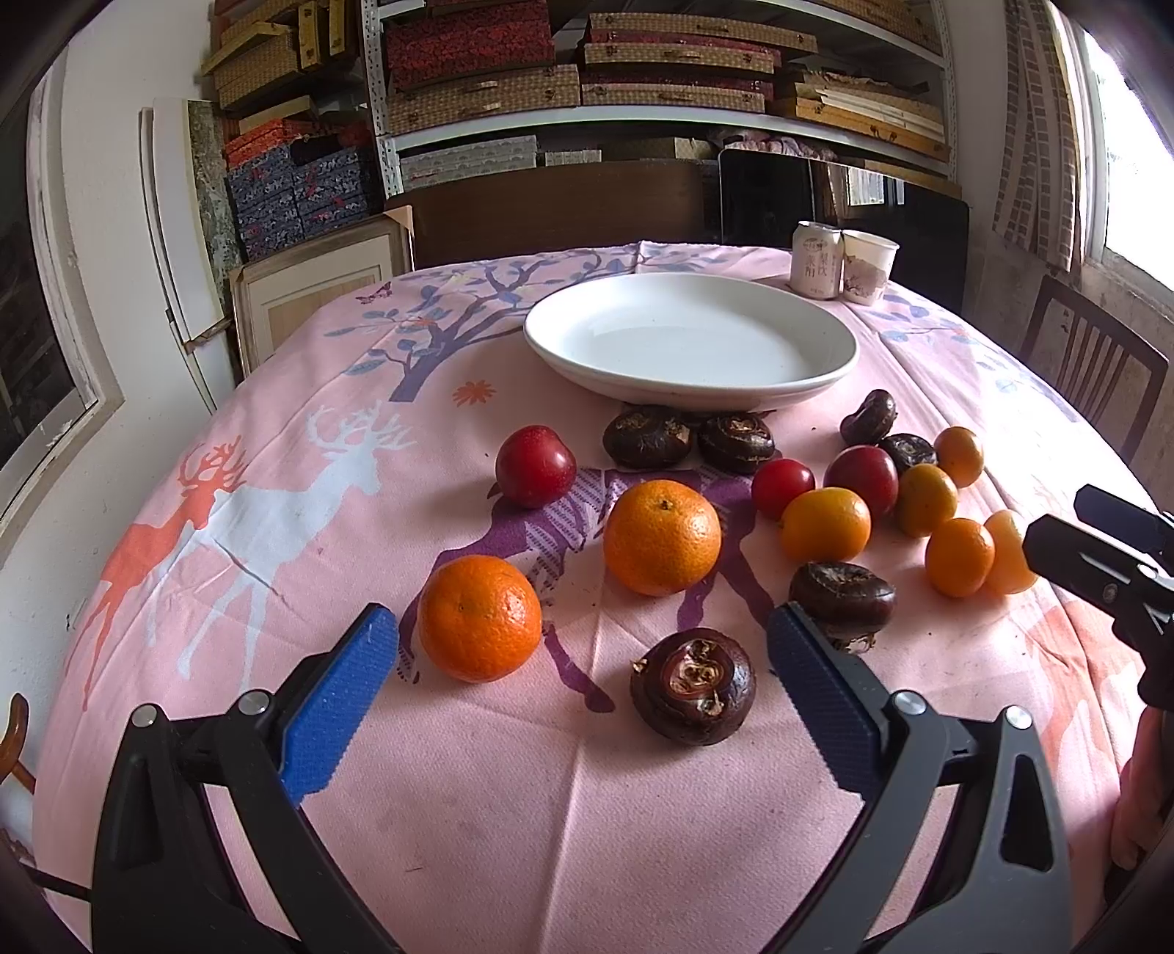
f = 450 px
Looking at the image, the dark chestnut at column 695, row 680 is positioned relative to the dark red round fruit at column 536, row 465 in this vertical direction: down.
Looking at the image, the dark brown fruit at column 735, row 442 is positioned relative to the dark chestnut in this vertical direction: up.
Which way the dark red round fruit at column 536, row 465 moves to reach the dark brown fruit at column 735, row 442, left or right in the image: right.
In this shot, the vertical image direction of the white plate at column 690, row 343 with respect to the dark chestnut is up.
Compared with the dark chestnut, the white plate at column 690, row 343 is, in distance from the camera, farther.
